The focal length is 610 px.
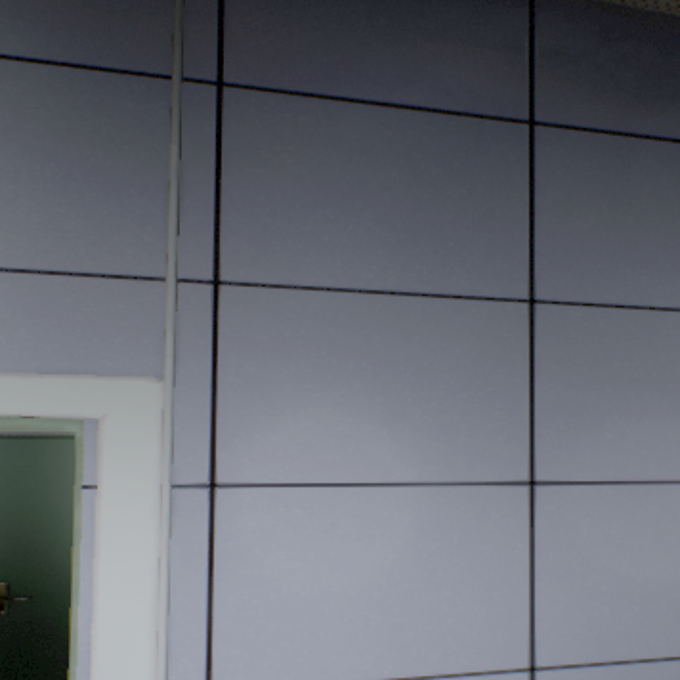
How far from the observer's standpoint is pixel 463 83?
1.71 m

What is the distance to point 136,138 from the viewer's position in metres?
1.58

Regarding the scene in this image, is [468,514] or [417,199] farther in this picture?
[417,199]

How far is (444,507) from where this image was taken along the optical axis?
1506 mm

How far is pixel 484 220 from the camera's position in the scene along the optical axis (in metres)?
1.65

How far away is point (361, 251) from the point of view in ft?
5.24

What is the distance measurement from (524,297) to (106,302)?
1041 mm

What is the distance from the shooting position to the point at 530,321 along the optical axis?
162cm

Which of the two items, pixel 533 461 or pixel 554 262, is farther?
pixel 554 262

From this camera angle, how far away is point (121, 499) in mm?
1419

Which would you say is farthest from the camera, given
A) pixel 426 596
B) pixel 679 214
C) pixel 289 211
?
pixel 679 214

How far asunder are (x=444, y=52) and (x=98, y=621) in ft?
5.42

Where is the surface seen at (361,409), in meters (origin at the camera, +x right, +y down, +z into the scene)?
(0.06, 0.18, 1.53)

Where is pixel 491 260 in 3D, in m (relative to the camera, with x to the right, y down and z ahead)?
(0.41, -0.20, 1.63)

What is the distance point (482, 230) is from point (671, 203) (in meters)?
0.58

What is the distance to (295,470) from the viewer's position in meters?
1.48

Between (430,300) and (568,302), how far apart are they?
387 mm

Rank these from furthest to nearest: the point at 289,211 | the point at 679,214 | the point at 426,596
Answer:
the point at 679,214, the point at 289,211, the point at 426,596

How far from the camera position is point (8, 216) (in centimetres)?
152

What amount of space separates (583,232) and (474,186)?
33 centimetres

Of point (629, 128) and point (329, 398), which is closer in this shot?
point (329, 398)

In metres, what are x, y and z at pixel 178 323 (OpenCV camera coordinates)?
(-0.37, -0.03, 1.52)

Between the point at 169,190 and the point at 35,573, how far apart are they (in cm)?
378
